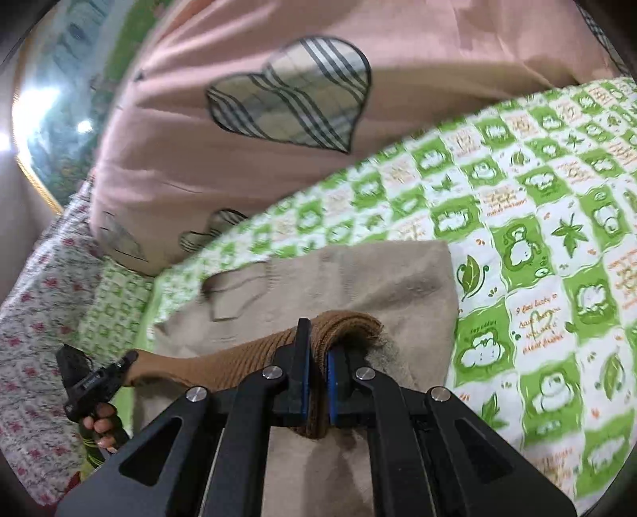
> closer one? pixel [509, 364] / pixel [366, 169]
pixel [509, 364]
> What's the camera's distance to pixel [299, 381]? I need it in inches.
3.1in
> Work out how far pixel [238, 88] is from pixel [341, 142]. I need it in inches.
5.8in
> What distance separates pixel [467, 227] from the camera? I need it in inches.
5.8in
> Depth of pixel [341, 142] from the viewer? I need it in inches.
10.7in
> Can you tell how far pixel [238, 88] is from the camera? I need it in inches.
8.9in
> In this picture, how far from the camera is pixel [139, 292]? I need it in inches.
23.6in
